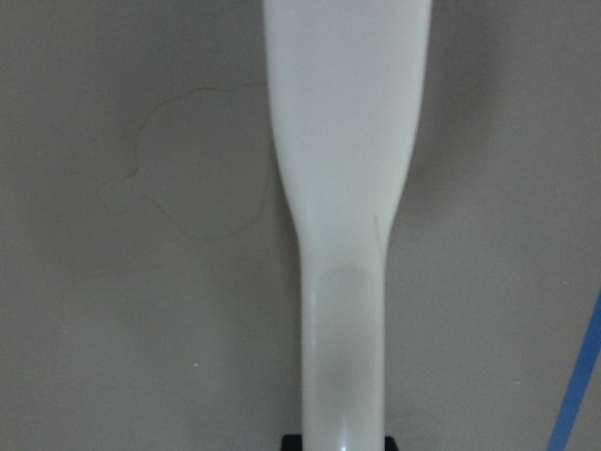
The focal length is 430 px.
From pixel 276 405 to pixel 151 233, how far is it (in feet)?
0.389

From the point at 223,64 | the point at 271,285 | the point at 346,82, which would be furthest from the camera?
the point at 271,285

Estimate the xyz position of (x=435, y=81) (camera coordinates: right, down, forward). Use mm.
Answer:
(56, -60, 182)

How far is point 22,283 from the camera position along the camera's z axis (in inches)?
8.79

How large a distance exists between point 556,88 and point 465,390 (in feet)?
0.519

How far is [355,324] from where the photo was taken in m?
0.152

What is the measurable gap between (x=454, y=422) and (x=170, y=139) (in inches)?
8.43

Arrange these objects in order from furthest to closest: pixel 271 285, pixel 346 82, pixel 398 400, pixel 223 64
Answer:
1. pixel 398 400
2. pixel 271 285
3. pixel 223 64
4. pixel 346 82

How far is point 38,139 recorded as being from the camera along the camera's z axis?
7.75 inches

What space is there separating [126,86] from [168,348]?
0.134m

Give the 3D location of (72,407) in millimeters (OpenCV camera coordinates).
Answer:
(-132, 106, 250)

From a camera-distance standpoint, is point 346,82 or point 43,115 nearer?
point 346,82

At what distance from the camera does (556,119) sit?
0.610ft

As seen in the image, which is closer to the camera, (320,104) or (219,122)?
(320,104)

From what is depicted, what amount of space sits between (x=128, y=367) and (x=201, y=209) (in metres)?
0.104

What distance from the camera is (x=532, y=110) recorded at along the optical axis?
7.28 inches

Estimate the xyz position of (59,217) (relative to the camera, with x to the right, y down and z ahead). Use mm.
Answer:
(-117, -3, 210)

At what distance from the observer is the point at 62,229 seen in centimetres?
21.2

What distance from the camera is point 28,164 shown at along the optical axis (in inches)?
7.91

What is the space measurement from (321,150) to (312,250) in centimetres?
3.5

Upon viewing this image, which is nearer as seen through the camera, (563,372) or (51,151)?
(51,151)

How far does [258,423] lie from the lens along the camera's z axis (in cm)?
24.9

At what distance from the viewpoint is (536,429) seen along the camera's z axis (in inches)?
9.62
